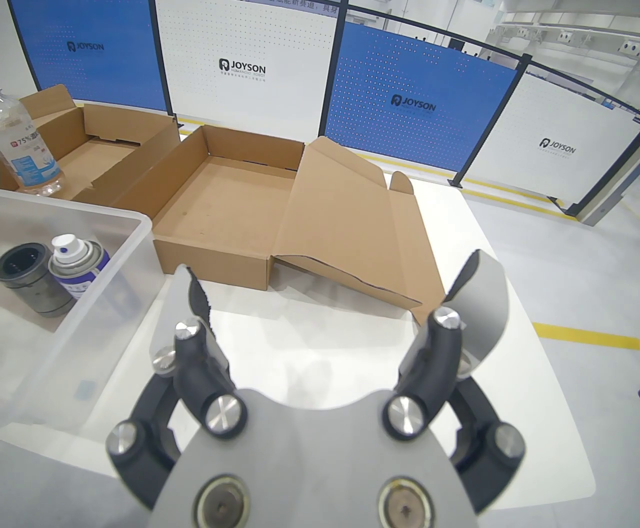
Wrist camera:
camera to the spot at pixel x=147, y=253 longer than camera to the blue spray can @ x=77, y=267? Yes.
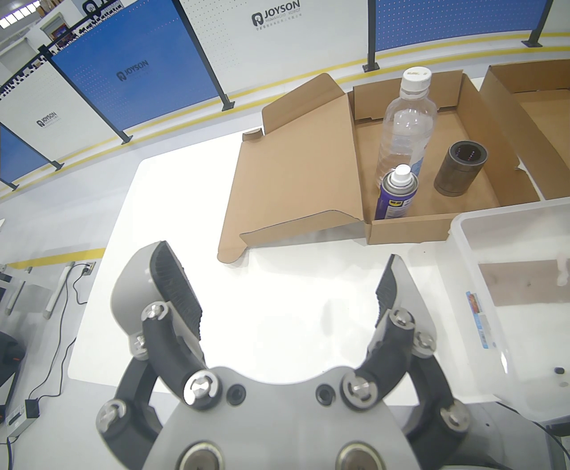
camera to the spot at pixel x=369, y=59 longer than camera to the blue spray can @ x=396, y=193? Yes.
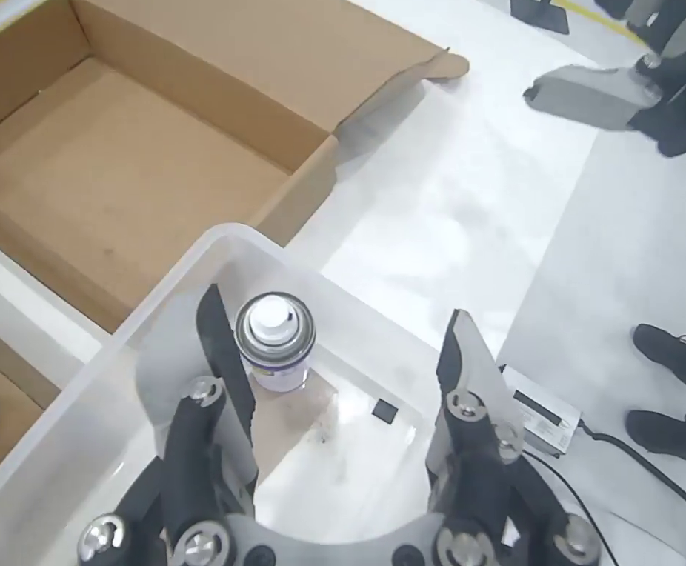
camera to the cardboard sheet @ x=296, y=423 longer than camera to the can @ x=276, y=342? Yes.
